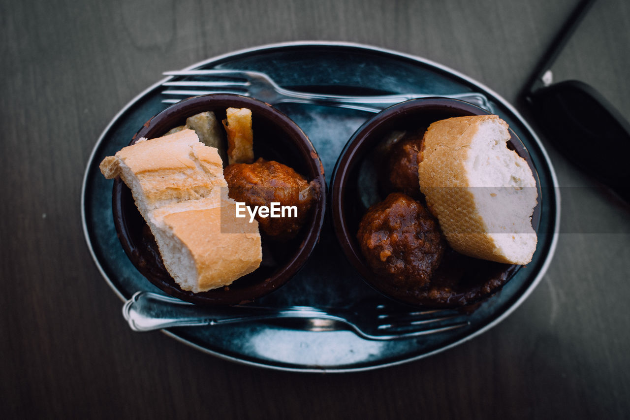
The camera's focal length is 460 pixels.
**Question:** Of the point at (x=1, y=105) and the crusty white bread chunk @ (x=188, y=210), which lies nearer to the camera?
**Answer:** the crusty white bread chunk @ (x=188, y=210)

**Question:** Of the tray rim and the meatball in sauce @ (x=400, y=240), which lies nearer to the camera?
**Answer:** the meatball in sauce

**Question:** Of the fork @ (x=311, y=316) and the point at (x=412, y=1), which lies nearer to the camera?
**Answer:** the fork @ (x=311, y=316)

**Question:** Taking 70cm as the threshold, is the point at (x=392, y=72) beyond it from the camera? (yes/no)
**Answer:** no

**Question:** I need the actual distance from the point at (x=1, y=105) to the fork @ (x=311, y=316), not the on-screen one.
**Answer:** 25.9cm

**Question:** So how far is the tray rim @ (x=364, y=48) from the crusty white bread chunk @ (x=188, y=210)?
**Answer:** 16.1cm

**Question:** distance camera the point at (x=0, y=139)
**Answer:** 31.8cm

